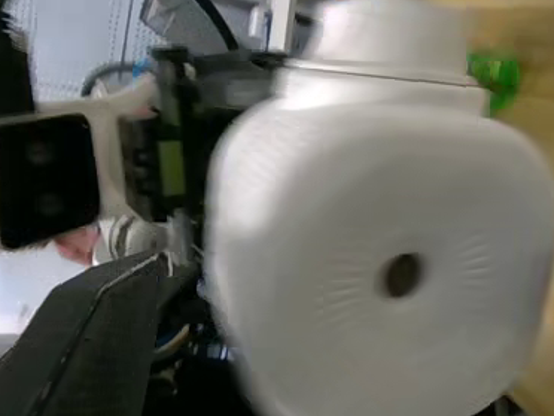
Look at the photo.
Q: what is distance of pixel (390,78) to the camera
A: 9.5 centimetres
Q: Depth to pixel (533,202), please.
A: 9.5 centimetres
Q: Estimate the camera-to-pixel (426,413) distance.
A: 10.3 centimetres
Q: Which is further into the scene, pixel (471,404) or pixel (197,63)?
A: Pixel (197,63)
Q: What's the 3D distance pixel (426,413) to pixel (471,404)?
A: 0.9 centimetres
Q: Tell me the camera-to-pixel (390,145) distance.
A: 8.6 centimetres
